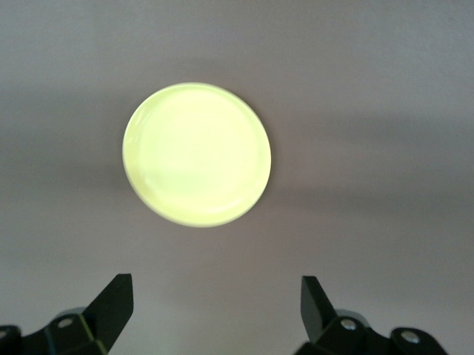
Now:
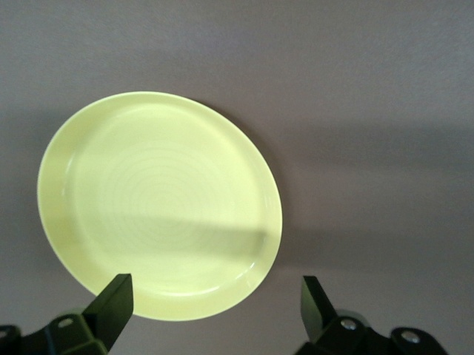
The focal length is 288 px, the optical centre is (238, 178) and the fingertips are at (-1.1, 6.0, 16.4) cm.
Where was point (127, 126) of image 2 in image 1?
[179, 105]
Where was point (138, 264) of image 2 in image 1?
[180, 194]
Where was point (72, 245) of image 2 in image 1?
[141, 181]
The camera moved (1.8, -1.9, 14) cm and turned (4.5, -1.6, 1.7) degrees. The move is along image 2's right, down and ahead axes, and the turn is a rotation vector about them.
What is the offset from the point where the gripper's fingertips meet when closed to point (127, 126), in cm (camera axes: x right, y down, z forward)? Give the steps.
Match in image 1: (179, 105)
Lens distortion: small
Without the rotation = (179, 105) rotated by (-4.5, 1.6, -1.7) degrees = (186, 131)
Disparity in x = 186 - 127 = 59 px
Pixels from centre = 186 - 238 = -52 px
Depth = (focal length * move right - pixels from centre * move ahead) / disparity = (288 * 1.8 - (-52) * 14) / 59 = (518.4 - (-728)) / 59 = 1246.4 / 59 = 21.1 cm
Right of the camera = (x - centre x) * depth / focal length = (127 - 238) * 21.1 / 288 = -8.1 cm
Down from the camera = (y - centre y) * depth / focal length = (126 - 178) * 21.1 / 288 = -3.8 cm
From the fingertips = (right, down, depth) - fingertips = (-8.1, -3.8, 21.1) - (-1.1, 6.0, 16.4) = (-7.0, -9.8, 4.7) cm
Would the fingertips close on that exact spot? no
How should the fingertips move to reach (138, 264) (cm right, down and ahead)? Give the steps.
Match in image 1: (180, 194)
Lens distortion: small
Without the rotation = (180, 194) rotated by (-4.5, 1.6, -1.7) degrees = (189, 218)
Disparity in x = 189 - 138 = 51 px
Pixels from centre = 189 - 238 = -49 px
Depth = (focal length * move right - pixels from centre * move ahead) / disparity = (288 * 1.8 - (-49) * 14) / 51 = (518.4 - (-686)) / 51 = 1204.4 / 51 = 23.6 cm
Right of the camera = (x - centre x) * depth / focal length = (138 - 238) * 23.6 / 288 = -8.2 cm
Down from the camera = (y - centre y) * depth / focal length = (264 - 178) * 23.6 / 288 = 7.0 cm
From the fingertips = (right, down, depth) - fingertips = (-8.2, 7.0, 23.6) - (-1.1, 6.0, 16.4) = (-7.1, 1.0, 7.2) cm
Would the fingertips close on that exact spot? no
